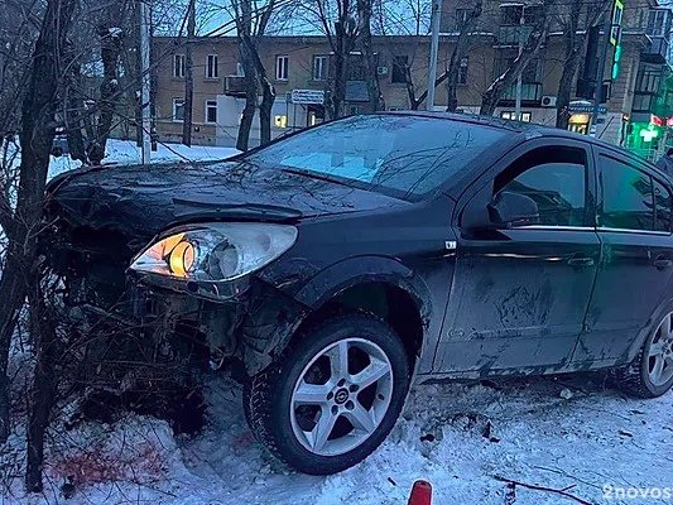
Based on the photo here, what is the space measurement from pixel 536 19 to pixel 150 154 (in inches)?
495

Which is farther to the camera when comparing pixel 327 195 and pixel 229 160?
pixel 229 160

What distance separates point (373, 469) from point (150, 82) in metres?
2.32

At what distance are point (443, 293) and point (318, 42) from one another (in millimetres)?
38279

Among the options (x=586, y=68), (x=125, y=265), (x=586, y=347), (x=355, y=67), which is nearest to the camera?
(x=125, y=265)

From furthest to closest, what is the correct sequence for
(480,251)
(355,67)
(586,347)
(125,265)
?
1. (355,67)
2. (586,347)
3. (480,251)
4. (125,265)

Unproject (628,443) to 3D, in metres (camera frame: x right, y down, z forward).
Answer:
(1.64, 1.07, 3.72)

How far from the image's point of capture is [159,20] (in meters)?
3.87

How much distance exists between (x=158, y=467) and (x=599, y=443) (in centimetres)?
239

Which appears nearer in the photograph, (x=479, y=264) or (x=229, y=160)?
(x=479, y=264)

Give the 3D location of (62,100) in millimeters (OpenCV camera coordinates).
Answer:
(-1029, -572, 2412)

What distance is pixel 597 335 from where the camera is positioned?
13.0 ft

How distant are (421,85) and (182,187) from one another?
3637cm

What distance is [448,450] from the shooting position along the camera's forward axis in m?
3.30

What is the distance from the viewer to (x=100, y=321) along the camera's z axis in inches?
101

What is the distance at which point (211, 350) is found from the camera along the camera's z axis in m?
2.59

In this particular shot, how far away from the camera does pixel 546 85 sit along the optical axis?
122ft

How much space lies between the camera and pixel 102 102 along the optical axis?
2.68 meters

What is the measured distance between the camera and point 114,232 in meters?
2.74

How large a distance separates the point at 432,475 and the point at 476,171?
149 cm

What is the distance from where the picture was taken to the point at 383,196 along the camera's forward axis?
3.16m

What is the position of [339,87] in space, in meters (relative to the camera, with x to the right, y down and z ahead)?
(0.08, -5.38, 21.28)

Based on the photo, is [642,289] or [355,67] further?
[355,67]
